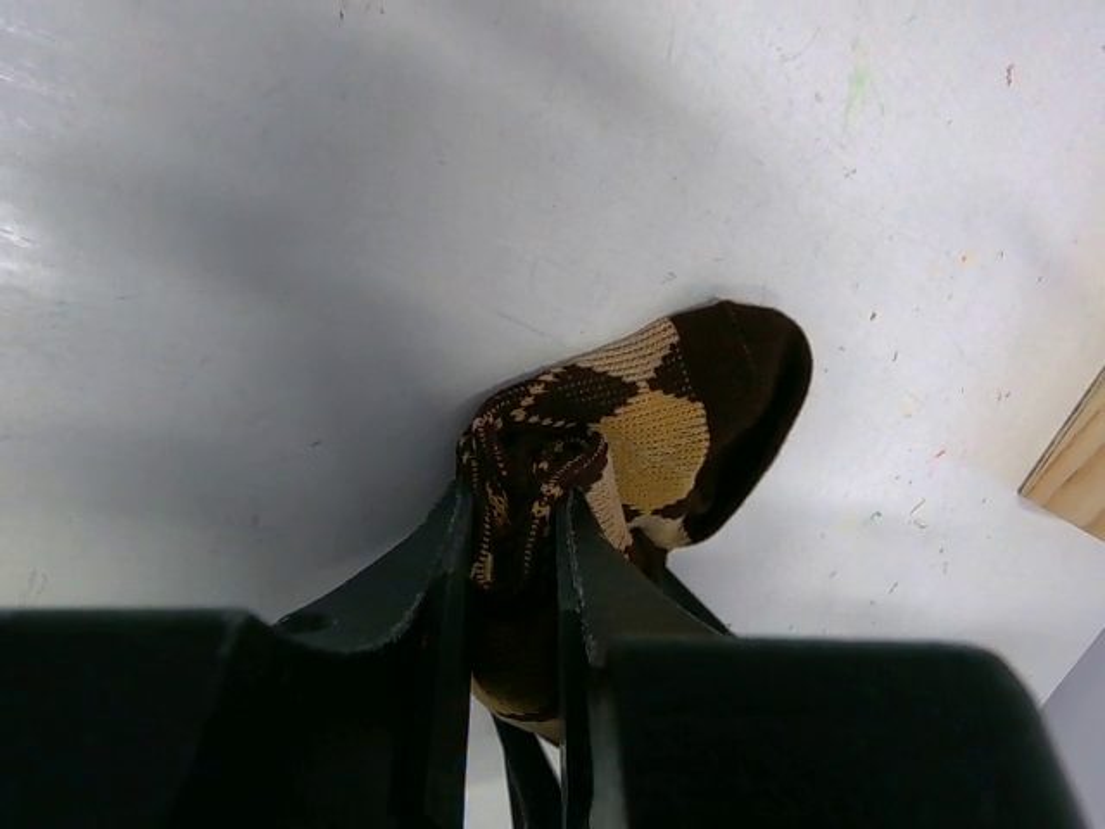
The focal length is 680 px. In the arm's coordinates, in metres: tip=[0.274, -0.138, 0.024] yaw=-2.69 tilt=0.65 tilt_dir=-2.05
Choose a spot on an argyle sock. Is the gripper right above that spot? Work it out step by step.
Argyle sock: at (665, 423)
Going straight down, the gripper lands at: (486, 460)
Error right in the image ~ 0.038 m
Error up in the image ~ 0.008 m
Image right, in the arm's axes = (cos(yaw), sin(yaw)) = (cos(-2.69), sin(-2.69)) = (-0.900, -0.436)
Image up, in the arm's axes = (-sin(yaw), cos(yaw)) = (0.436, -0.900)
Move = error right * image right + error up * image up = 0.038 * (-0.900, -0.436) + 0.008 * (0.436, -0.900) = (-0.031, -0.024) m
Goal = tip + move = (0.274, -0.138) + (-0.031, -0.024) = (0.243, -0.162) m
Length of the move = sqrt((-0.031)**2 + (-0.024)**2) = 0.039 m
Lined up (within 0.02 m)? 0.039 >= 0.02, so no
